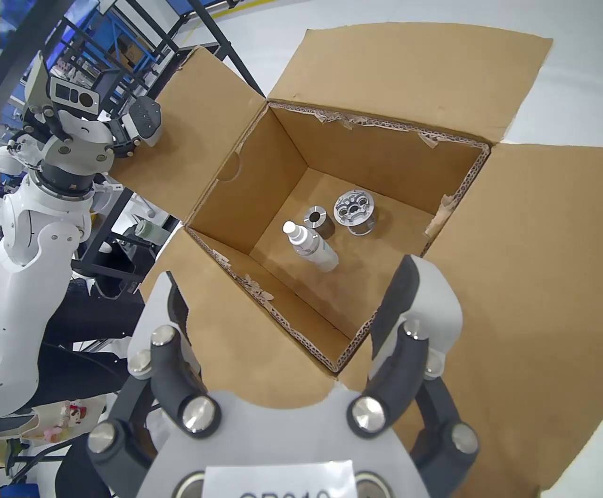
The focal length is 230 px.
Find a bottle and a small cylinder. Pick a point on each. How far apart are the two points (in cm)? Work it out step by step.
Bottle: pixel (311, 246), depth ≈ 29.1 cm
Small cylinder: pixel (317, 218), depth ≈ 36.8 cm
Difference across the image ≈ 4.8 cm
Depth difference = 36.8 − 29.1 = 7.7 cm
Straight-line distance = √(difference across the image² + depth difference²) = √(4.8² + 7.7²) = 9.1 cm
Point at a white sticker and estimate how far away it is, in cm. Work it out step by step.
Location: (331, 479)
Edges: (204, 479), (354, 479)
Apparent size = 354 − 204 = 150 px
True size ≈ 3.1 cm
Distance = focal length × true size ÷ apparent size = 230 × 3.1 ÷ 150 = 4.8 cm
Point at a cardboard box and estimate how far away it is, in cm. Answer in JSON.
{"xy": [403, 113], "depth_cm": 21.7}
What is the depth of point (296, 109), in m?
0.31
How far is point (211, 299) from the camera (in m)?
0.26
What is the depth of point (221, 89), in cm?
31.7
